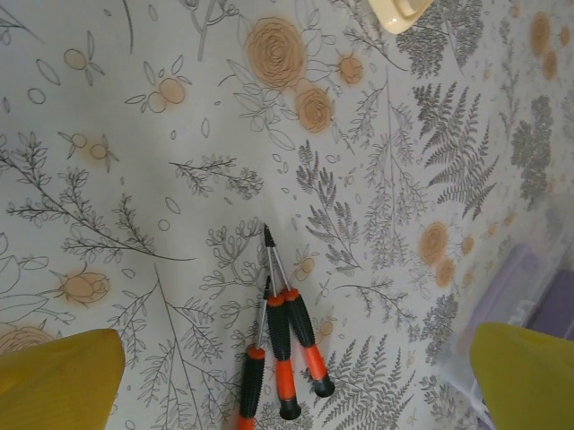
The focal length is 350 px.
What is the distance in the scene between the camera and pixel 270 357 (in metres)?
0.242

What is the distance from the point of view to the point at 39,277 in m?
0.160

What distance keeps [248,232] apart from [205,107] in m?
0.076

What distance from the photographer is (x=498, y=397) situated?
3.25 inches

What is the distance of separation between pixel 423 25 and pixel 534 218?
0.950 ft

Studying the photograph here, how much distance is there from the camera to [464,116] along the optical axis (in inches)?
12.00

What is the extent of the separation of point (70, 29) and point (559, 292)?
59.3cm

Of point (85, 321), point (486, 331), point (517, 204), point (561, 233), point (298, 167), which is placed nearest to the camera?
point (486, 331)

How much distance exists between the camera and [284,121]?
0.696 feet

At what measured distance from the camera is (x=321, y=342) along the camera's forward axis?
26.6cm

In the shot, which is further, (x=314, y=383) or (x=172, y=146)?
(x=314, y=383)

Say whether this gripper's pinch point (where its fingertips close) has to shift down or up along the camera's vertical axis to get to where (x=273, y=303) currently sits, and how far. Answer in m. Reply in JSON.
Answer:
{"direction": "down", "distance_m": 0.022}

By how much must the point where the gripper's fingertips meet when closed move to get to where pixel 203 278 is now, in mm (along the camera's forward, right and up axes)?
(110, -53, -2)

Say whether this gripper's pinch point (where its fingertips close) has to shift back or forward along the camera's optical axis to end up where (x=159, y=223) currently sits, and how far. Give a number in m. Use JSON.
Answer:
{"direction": "forward", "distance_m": 0.091}

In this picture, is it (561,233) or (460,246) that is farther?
(561,233)

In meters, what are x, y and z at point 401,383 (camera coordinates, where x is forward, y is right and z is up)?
(0.335, 0.107, -0.163)

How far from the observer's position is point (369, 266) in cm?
27.7

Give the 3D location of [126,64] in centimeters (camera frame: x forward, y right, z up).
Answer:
(16.2, -7.7, 7.1)

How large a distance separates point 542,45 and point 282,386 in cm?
40.6

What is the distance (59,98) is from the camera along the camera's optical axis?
0.497 feet

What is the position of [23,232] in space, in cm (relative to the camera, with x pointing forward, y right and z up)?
(15.4, -11.9, -0.8)

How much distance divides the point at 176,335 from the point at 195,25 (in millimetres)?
169

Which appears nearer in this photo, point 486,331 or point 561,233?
point 486,331

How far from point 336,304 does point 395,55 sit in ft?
0.615

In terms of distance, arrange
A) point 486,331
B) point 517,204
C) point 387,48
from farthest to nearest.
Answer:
point 517,204
point 387,48
point 486,331

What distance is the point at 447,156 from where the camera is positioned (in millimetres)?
304

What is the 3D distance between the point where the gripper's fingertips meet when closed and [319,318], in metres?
0.173
